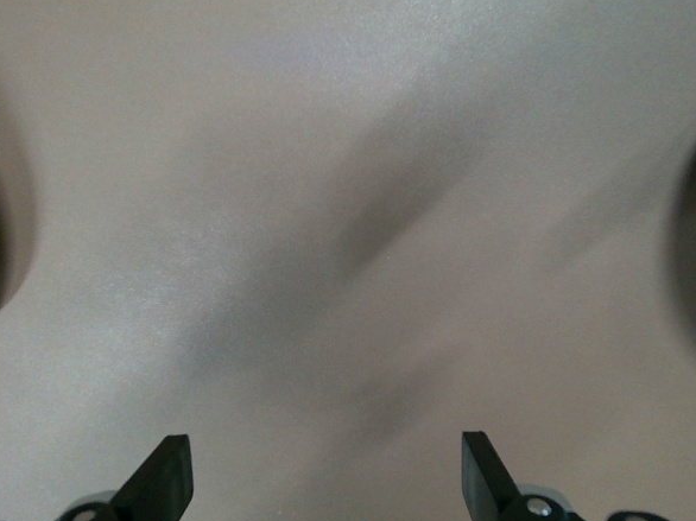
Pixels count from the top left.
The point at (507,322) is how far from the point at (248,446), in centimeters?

It's about 16.0 centimeters.

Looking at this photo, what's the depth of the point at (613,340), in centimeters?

22.7 centimeters.

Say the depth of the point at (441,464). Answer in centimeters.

Approximately 25.8 centimeters.

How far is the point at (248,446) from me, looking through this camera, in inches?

10.3 inches.

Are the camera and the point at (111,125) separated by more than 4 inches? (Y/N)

Y

